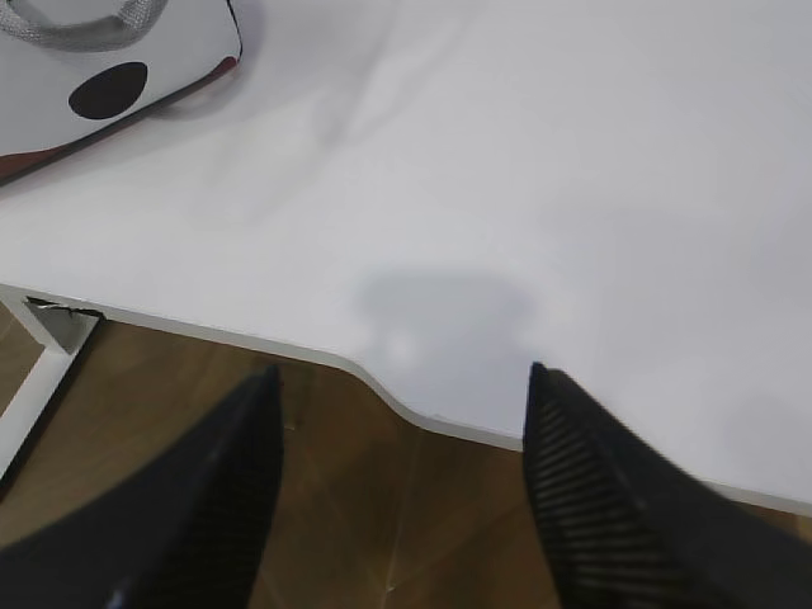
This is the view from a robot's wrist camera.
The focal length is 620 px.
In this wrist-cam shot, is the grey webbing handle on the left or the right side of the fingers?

left

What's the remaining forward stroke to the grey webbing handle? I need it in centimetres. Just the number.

24.0

